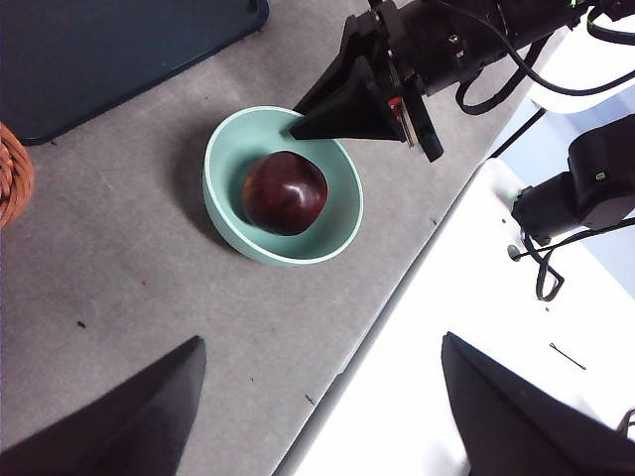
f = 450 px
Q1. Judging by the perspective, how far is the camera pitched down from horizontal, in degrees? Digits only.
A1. 55

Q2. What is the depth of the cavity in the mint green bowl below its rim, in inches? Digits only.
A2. 2.2

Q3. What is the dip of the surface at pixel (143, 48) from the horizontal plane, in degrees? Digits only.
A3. 0

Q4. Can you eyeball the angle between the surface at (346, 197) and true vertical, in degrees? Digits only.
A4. 19

